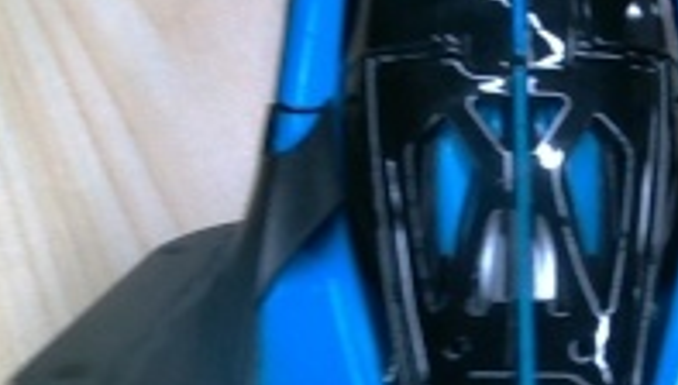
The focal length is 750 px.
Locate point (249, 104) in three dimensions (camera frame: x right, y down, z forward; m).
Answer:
(-0.014, -0.014, 0.130)

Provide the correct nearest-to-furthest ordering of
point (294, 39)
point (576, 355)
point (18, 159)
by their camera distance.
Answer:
point (576, 355) < point (294, 39) < point (18, 159)

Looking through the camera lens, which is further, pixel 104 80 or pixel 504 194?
pixel 104 80

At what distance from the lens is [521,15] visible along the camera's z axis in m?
0.080

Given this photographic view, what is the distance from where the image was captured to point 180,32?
0.462 feet

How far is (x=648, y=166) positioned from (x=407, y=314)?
0.029 meters

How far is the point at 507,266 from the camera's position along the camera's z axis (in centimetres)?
7.1

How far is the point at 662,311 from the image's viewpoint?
0.222ft

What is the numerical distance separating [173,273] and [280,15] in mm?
72

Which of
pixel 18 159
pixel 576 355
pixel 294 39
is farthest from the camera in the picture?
pixel 18 159

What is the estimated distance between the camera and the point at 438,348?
0.071 m

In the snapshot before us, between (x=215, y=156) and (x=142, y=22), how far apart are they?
0.034m

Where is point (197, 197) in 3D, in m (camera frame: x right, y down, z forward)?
(-0.021, 0.001, 0.122)

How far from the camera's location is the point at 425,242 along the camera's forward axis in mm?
75

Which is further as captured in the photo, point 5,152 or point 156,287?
point 5,152

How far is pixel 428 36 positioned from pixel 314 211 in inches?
0.90

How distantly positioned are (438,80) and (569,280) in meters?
0.025

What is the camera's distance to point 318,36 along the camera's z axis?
0.296 ft

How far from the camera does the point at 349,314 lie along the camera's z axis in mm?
75

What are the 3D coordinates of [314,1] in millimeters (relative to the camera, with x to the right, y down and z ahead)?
(-2, -23, 93)

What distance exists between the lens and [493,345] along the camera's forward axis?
0.228 feet

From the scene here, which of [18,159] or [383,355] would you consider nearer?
[383,355]

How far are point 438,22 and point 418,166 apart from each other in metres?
0.017
